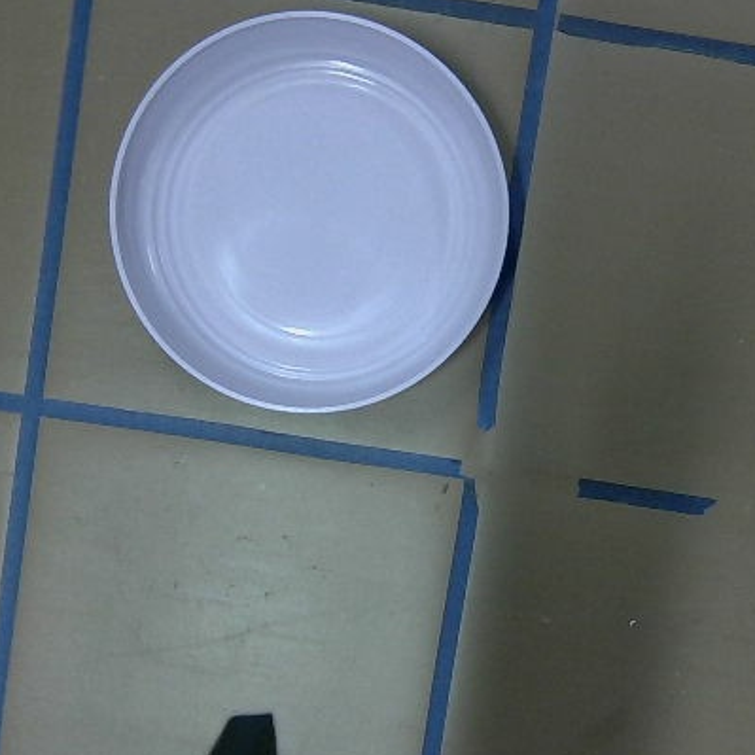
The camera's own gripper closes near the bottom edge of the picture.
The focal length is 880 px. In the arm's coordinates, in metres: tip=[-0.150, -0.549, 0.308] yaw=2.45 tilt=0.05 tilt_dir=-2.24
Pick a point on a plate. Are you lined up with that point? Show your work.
Plate: at (311, 176)
Spot straight below the gripper: (506, 481)
Error right in the image ~ -0.102 m
Error up in the image ~ 0.162 m
Image right, in the arm's axes = (cos(yaw), sin(yaw)) = (cos(2.45), sin(2.45)) = (-0.770, 0.638)
Image up, in the arm's axes = (-sin(yaw), cos(yaw)) = (-0.638, -0.770)
Move = error right * image right + error up * image up = -0.102 * (-0.770, 0.638) + 0.162 * (-0.638, -0.770) = (-0.025, -0.190) m
Target = tip + move = (-0.150, -0.549) + (-0.025, -0.190) = (-0.175, -0.739) m
Length of the move = sqrt((-0.025)**2 + (-0.190)**2) = 0.192 m
Lined up (within 0.02 m)? 0.192 >= 0.02, so no
